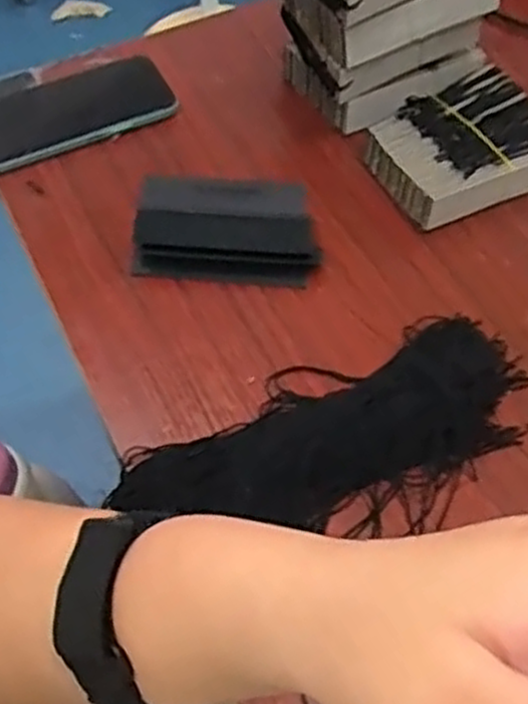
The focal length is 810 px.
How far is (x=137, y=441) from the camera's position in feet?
1.627

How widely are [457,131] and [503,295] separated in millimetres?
131

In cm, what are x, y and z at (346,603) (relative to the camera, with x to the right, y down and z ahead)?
(2.1, 6.3, 20.1)

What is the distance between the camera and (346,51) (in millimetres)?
581

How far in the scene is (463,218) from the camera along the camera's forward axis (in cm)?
59.8

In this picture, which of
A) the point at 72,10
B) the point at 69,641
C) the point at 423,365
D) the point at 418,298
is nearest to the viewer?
the point at 69,641

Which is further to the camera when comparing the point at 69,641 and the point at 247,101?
the point at 247,101

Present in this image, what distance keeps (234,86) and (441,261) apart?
24.4cm

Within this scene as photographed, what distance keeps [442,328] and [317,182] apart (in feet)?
0.592

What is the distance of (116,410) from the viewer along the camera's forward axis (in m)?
0.517

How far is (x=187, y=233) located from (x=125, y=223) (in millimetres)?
51

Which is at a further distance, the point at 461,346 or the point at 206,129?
the point at 206,129

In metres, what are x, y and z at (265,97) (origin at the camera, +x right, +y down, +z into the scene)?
(0.001, -0.212, 0.679)

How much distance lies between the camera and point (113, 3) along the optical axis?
1.947 meters

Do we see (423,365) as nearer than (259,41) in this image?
Yes

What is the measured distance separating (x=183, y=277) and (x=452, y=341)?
7.50 inches

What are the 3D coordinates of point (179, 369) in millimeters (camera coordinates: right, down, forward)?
(-56, 11, 531)

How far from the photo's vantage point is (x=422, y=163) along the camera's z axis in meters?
0.590

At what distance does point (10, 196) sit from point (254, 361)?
248mm

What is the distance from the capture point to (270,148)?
2.147 ft

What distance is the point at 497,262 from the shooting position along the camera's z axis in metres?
0.581

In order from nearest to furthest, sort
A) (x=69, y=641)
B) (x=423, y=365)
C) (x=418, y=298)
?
1. (x=69, y=641)
2. (x=423, y=365)
3. (x=418, y=298)

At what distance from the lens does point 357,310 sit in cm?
54.9
